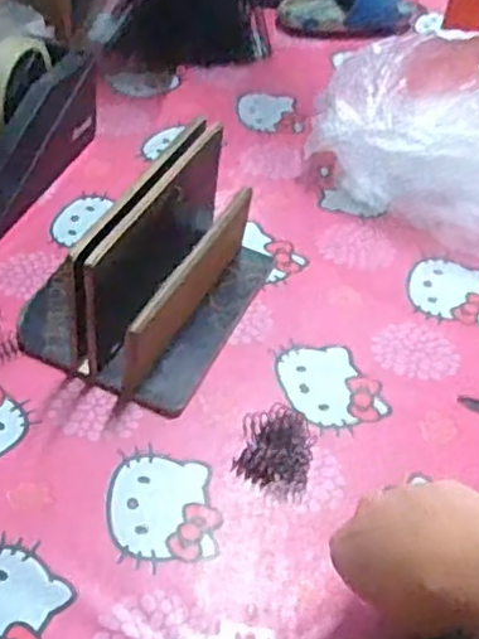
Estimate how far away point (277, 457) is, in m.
0.516
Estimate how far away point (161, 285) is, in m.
0.525
